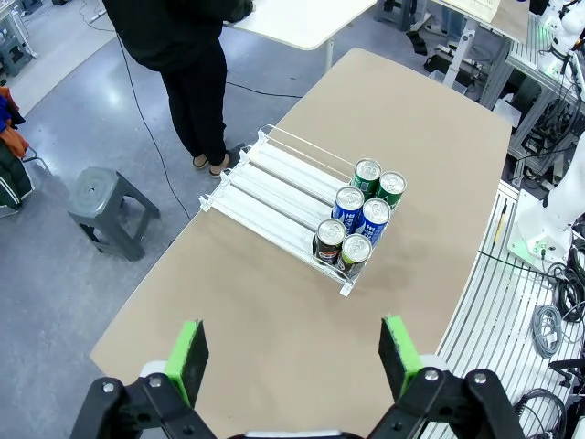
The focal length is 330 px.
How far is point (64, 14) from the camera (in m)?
3.185
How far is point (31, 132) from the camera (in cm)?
209.0
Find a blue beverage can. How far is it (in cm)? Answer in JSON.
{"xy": [348, 205], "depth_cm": 57.6}
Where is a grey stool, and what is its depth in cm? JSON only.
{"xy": [101, 189], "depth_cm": 130.7}
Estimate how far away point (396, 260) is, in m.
0.678
